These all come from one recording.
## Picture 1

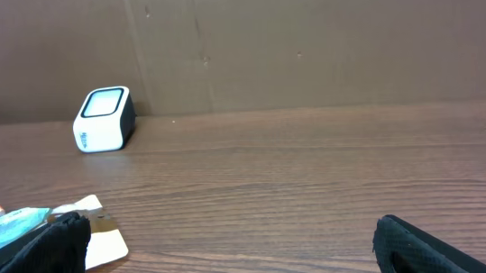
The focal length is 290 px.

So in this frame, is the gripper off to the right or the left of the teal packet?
Right.

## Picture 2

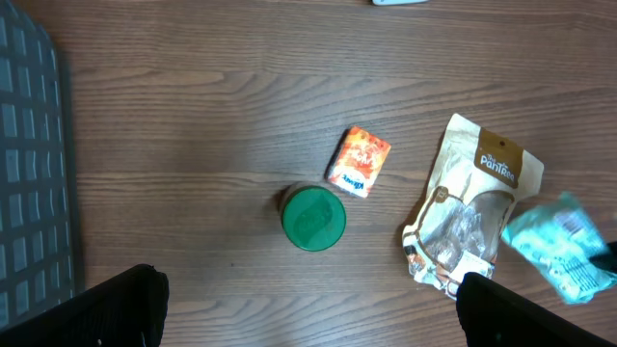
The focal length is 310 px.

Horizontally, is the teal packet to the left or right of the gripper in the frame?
Right.

